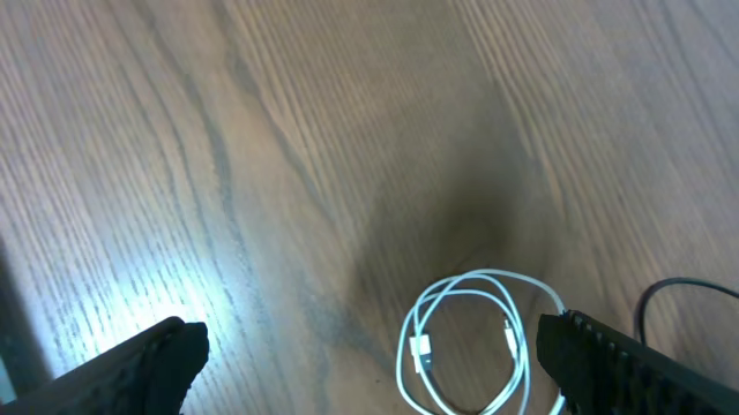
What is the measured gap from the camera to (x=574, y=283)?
1.018ft

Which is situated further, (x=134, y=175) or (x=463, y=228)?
(x=463, y=228)

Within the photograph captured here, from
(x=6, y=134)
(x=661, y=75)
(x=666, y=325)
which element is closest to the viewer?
(x=6, y=134)

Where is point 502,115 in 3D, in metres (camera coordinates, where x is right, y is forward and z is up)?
(0.113, 0.326, 0.080)

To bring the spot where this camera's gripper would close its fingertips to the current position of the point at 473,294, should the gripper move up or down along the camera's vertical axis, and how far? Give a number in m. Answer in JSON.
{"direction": "down", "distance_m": 0.034}

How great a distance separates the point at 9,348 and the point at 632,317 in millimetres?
450

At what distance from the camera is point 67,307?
9.29 inches

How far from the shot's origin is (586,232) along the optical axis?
0.321 metres

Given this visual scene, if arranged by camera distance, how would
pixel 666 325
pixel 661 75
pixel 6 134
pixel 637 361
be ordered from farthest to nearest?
pixel 661 75
pixel 666 325
pixel 6 134
pixel 637 361

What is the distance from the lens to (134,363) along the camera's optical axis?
0.071 m

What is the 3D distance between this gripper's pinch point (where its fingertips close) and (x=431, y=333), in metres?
0.198

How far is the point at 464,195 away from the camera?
0.999 ft

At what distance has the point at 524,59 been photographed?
13.43 inches

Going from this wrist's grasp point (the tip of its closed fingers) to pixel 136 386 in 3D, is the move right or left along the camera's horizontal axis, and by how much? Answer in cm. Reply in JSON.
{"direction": "left", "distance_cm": 4.5}

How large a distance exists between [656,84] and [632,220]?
147 mm

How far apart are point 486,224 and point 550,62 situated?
0.171m

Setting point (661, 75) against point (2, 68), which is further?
point (661, 75)

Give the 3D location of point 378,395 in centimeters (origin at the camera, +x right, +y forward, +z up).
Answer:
(0.4, 26.4, -13.3)

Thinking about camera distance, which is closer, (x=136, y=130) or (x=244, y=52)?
(x=136, y=130)

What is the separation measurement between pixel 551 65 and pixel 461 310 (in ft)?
0.790

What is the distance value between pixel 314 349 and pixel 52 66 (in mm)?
271

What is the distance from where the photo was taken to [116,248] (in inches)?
9.75

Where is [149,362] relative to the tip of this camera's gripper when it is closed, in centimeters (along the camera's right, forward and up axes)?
(-4.4, -2.0, 0.2)

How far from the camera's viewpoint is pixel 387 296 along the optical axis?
278mm

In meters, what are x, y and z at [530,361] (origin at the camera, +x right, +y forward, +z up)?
(0.123, 0.291, -0.120)

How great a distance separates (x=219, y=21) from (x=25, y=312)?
24.0 cm

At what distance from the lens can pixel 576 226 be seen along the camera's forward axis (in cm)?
32.1
